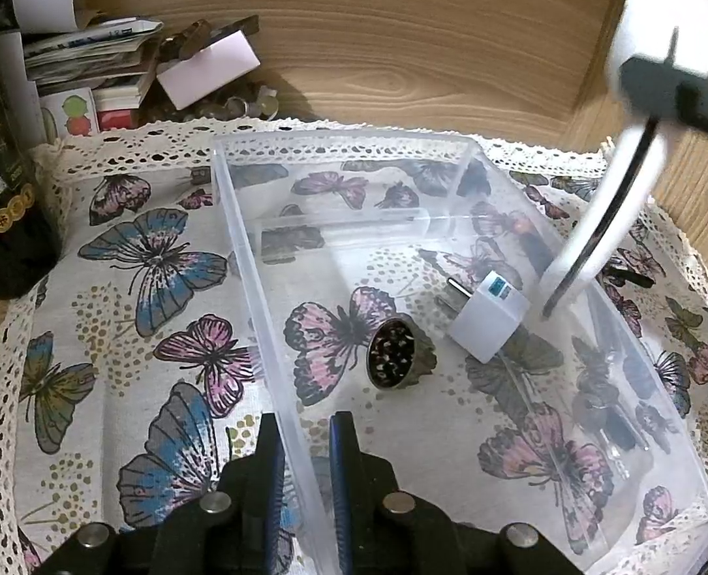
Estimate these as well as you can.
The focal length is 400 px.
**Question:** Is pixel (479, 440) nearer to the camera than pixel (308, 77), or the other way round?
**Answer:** Pixel (479, 440)

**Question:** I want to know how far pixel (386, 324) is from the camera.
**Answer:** 18.7 cm

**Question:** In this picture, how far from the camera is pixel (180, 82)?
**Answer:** 24.5 cm

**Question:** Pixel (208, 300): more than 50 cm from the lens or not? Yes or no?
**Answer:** No

